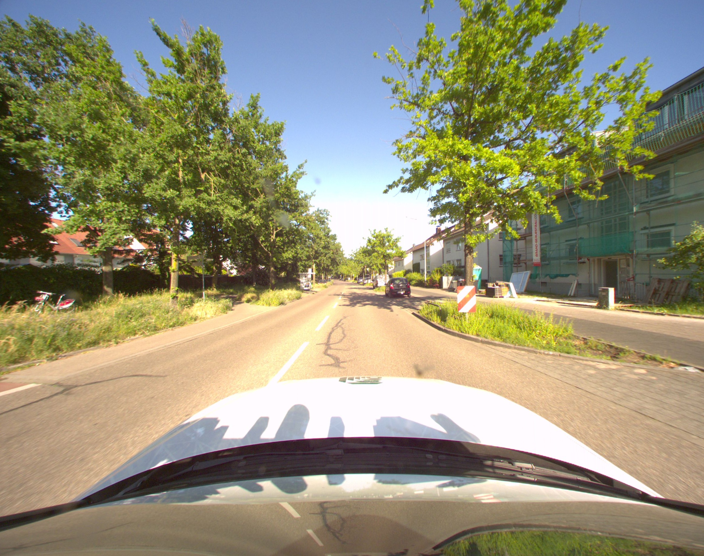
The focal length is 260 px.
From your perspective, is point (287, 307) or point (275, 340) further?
point (287, 307)

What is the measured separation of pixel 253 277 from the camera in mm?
45803

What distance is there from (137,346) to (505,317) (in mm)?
9681

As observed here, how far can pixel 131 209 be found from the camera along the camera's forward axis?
864 cm

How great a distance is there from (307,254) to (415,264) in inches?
900

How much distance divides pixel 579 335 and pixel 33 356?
39.5ft

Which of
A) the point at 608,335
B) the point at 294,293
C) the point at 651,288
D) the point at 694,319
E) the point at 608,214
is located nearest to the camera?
the point at 608,335

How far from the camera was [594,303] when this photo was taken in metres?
10.8

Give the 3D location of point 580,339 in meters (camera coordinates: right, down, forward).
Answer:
(4.99, 1.38, 5.87)

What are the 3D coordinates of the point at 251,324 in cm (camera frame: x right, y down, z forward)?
(-378, 169, 942)

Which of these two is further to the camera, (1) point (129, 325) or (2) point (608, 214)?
(2) point (608, 214)

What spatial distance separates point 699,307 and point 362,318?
11185 millimetres

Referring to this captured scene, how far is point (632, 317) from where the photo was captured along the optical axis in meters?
7.89

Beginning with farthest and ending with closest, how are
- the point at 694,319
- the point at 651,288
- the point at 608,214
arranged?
the point at 608,214 > the point at 651,288 > the point at 694,319

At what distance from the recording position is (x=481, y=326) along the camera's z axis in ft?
22.8

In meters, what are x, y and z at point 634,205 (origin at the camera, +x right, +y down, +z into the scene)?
(14.18, -3.57, 13.47)

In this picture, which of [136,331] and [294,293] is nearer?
[136,331]

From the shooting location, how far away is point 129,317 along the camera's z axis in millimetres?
8757

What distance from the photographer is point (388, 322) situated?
9.05 m

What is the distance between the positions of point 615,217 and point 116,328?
21.4m

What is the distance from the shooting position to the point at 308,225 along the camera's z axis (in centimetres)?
1988

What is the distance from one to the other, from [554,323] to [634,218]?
1100 cm

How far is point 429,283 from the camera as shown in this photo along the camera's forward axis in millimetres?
32700
